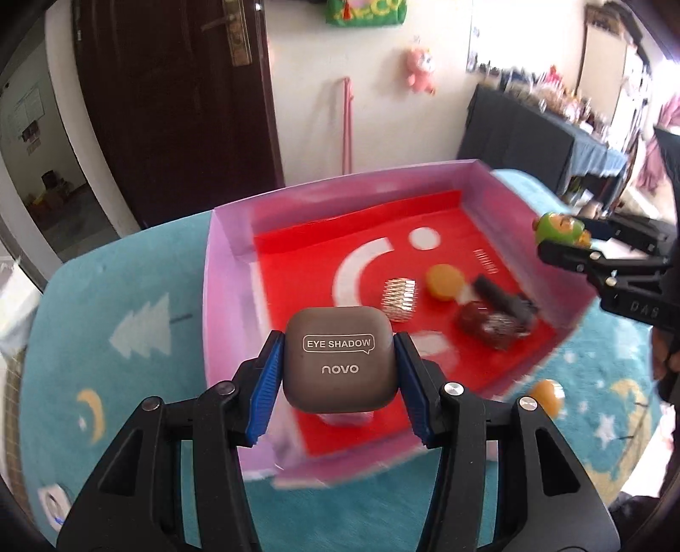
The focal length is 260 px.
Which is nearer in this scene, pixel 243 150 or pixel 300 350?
pixel 300 350

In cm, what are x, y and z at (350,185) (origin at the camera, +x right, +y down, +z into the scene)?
(1.3, -8.4, 24.9)

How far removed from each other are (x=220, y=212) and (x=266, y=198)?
1.79 inches

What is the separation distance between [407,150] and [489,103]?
554 millimetres

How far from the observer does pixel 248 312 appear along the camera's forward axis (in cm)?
22.6

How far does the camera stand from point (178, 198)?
0.94m

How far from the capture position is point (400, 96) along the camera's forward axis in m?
1.03

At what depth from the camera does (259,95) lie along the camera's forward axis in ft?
2.12

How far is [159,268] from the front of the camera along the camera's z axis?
10.42 inches

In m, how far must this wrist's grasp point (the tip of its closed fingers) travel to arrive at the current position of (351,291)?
0.11

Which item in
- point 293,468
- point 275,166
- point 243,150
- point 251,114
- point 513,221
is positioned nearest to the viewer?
point 293,468

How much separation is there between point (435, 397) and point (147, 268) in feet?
1.10

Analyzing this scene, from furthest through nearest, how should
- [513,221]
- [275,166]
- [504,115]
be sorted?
[504,115]
[275,166]
[513,221]

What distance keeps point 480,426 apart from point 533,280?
258mm

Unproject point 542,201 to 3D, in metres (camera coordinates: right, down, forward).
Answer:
(0.359, -0.122, 0.344)

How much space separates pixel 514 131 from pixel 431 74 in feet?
1.59

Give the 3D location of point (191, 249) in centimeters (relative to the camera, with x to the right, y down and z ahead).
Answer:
(-17.7, -2.6, 28.2)

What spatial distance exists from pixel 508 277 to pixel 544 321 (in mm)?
64

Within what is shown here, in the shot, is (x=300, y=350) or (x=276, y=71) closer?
(x=300, y=350)

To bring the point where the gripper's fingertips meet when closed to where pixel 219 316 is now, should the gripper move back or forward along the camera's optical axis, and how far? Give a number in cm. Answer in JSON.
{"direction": "forward", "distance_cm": 3.8}

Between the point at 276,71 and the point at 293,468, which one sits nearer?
the point at 293,468

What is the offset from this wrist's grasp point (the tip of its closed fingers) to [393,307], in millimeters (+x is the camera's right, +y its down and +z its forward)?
(45, -6, 74)

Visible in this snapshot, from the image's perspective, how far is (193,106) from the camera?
0.64 metres

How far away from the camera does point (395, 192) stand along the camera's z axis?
0.27m

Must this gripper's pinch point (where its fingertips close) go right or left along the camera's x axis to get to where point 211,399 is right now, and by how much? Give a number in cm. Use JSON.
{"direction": "left", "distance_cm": 3.8}

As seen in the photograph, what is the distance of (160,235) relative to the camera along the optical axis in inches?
11.94

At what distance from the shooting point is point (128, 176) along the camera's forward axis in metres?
0.82
